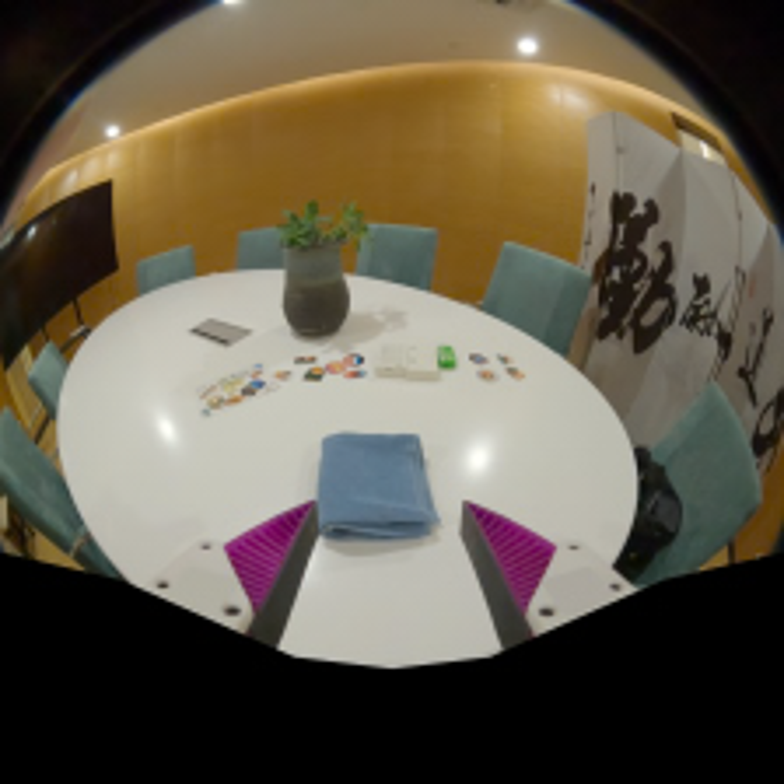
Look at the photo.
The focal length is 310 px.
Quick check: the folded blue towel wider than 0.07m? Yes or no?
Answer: yes
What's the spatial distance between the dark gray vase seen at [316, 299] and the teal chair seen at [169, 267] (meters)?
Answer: 1.682
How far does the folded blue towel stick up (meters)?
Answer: 0.053
